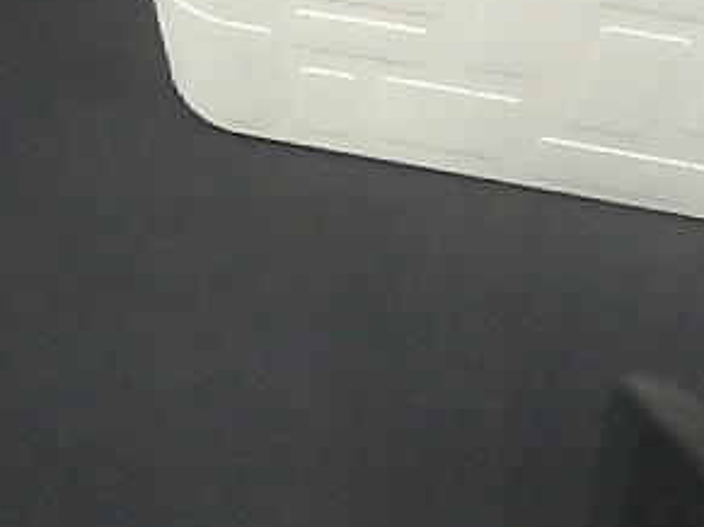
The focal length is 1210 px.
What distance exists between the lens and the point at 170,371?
0.355m

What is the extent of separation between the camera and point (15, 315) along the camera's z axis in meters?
0.360

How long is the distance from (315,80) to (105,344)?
100mm

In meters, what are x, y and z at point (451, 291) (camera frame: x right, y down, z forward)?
(0.030, 0.008, 0.374)

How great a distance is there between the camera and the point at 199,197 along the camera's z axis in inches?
15.12

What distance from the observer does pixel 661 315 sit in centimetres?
37.4

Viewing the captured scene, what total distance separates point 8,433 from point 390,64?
150 mm

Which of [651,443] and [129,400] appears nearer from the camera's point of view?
[651,443]

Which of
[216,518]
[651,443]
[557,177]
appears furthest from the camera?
[557,177]

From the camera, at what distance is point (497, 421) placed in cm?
35.5

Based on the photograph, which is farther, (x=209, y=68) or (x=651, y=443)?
(x=209, y=68)

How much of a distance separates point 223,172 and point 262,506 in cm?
10.9

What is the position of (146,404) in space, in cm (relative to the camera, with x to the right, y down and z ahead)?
(-5.9, 4.0, 35.0)

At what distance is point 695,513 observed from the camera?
0.096 metres

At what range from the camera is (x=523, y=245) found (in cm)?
38.3

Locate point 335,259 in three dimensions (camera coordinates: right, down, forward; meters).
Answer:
(-0.005, -0.001, 0.377)

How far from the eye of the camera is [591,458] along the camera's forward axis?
351 millimetres

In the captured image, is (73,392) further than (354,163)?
No

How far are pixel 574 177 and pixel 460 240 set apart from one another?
0.040 metres

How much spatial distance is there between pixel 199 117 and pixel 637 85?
145mm

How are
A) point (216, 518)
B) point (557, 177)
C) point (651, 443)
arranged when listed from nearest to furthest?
point (651, 443) → point (216, 518) → point (557, 177)

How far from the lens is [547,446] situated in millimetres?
352

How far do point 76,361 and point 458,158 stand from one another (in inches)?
5.24
